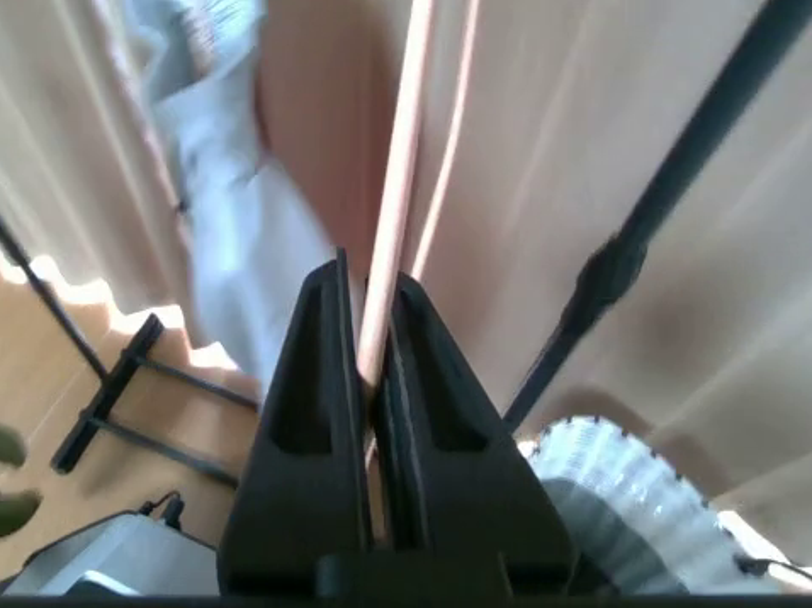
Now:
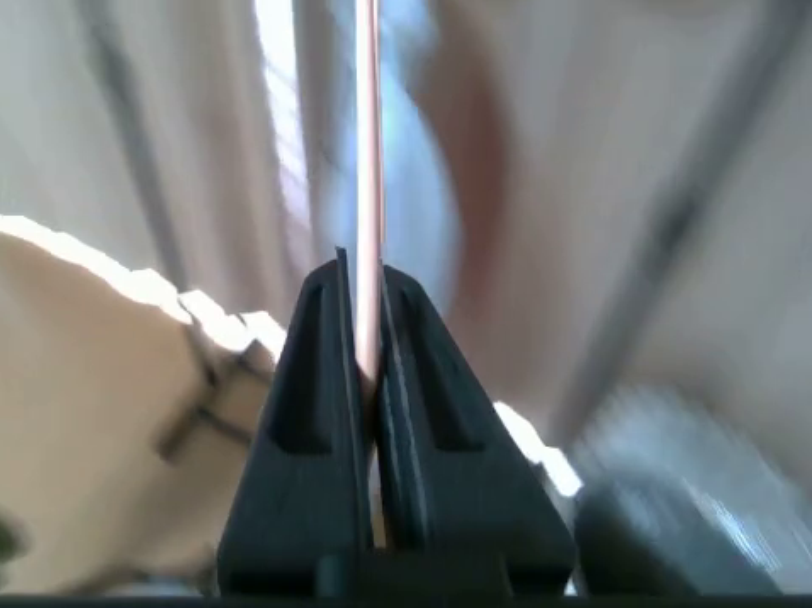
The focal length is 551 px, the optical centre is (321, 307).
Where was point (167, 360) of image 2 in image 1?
[59, 357]
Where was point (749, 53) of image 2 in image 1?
[715, 49]
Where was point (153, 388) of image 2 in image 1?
[46, 391]
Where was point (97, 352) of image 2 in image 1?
out of view
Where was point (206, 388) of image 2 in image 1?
[105, 387]
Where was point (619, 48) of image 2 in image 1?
[544, 32]
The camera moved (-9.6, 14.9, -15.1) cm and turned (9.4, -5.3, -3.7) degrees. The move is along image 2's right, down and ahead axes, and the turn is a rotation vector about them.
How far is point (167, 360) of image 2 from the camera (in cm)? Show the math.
In image 1: (59, 357)
Lens distortion: small
Corrected for the turn = (59, 357) rotated by (-9.4, 5.3, 3.7) degrees = (108, 431)
Shift in y = 431 - 360 = 71 px
Pixels from centre = 431 - 307 = 124 px
Depth = (focal length × move down - pixels from centre × move ahead) / shift = (551 × 14.9 - 124 × (-15.1)) / 71 = (8209.9 - (-1872.4)) / 71 = 10082.3 / 71 = 142.0 cm
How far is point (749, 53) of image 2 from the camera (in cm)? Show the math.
In image 1: (715, 49)
Lens distortion: too large to triangulate
Depth ≈ 52.9 cm
